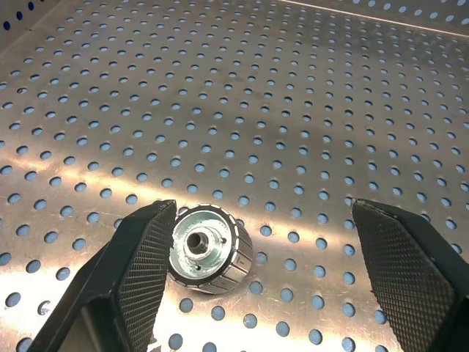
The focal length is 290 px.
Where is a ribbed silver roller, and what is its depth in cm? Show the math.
Position in the image: (210, 259)
Endpoints: (201, 290), (222, 208)
Span in pixels = √((222 − 201)² + (290 − 208)²) = 85 px
Actual span ≈ 4.0 cm
Depth = focal length × actual span ÷ span in pixels = 290 × 4.0 ÷ 85 = 13.6 cm
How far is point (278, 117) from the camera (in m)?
0.222
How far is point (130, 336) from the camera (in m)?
0.063
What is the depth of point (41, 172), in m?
0.179
